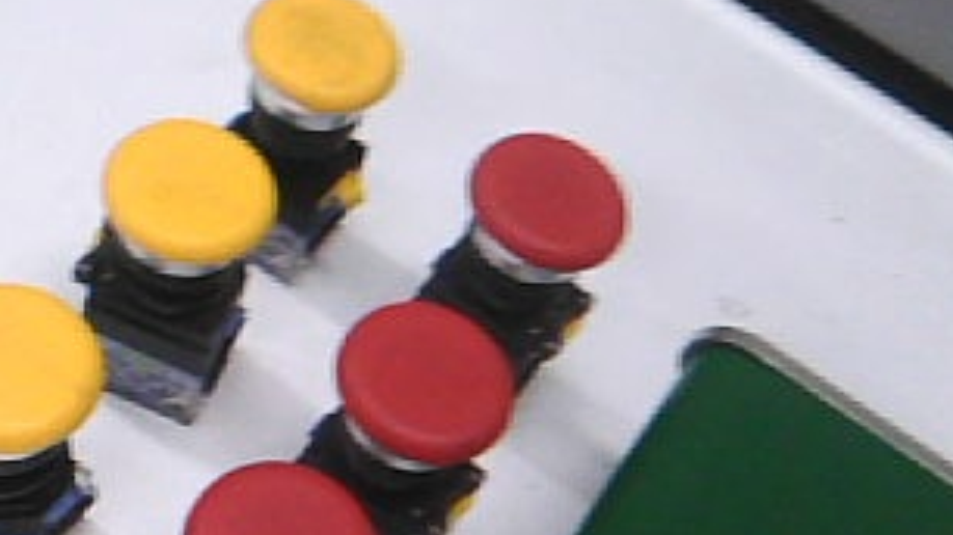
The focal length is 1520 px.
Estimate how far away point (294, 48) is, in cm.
35.5
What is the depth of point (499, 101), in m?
0.46
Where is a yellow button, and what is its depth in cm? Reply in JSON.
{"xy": [319, 48], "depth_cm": 35.7}
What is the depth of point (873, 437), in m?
0.34
